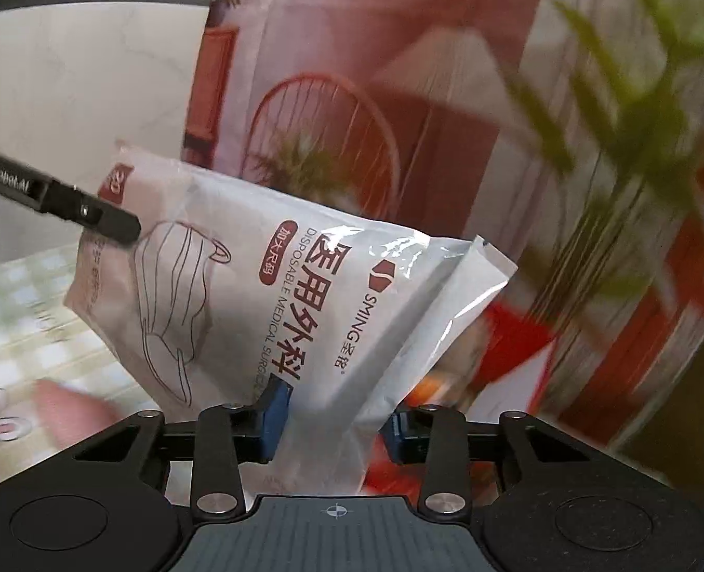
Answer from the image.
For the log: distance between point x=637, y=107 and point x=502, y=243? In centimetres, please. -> About 28.7 cm
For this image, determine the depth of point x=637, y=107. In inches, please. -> About 14.1 in
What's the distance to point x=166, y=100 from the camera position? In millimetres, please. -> About 1015 mm
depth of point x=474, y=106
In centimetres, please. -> About 48.7 cm
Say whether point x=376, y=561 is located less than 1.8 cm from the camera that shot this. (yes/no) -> No
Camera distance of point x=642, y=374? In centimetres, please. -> About 42.0 cm
